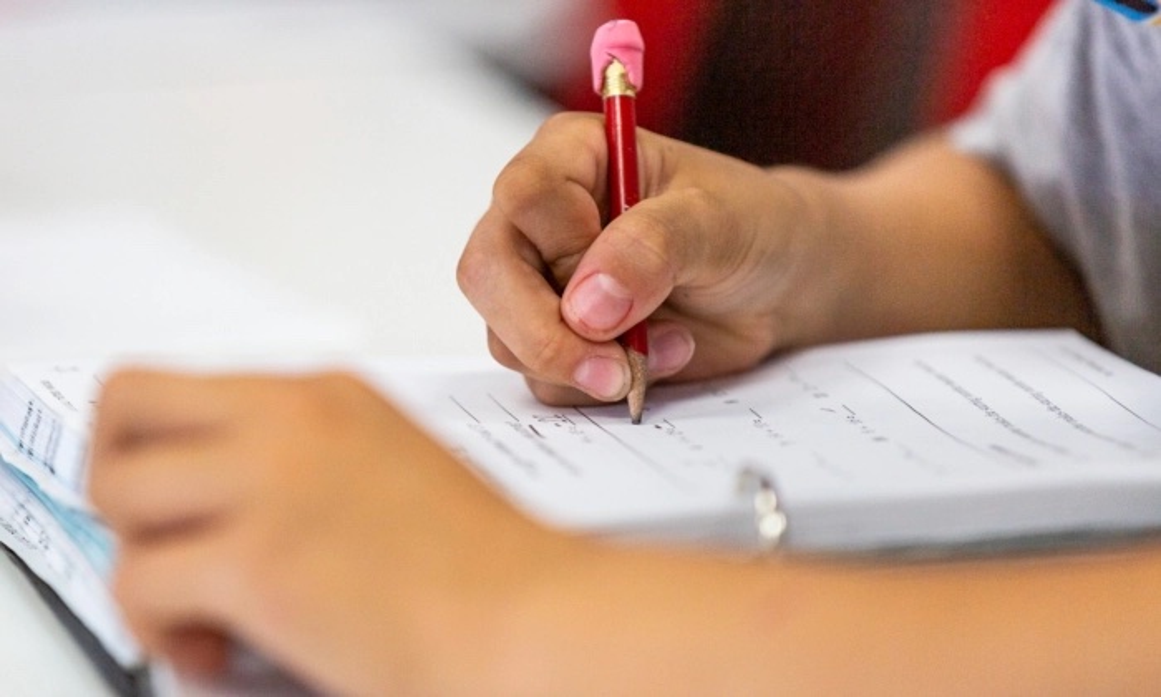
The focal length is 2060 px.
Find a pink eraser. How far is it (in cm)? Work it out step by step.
Position in the image: (617, 48)
Endpoints: (599, 93), (621, 20)
Size in the image = √((621 − 599)² + (93 − 20)²) = 76 px
True size ≈ 1.7 cm
Distance = focal length × true size ÷ size in the image = 2060 × 1.7 ÷ 76 = 46.1 cm
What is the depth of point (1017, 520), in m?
0.385
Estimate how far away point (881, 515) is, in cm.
37.9
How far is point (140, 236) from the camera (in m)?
0.631
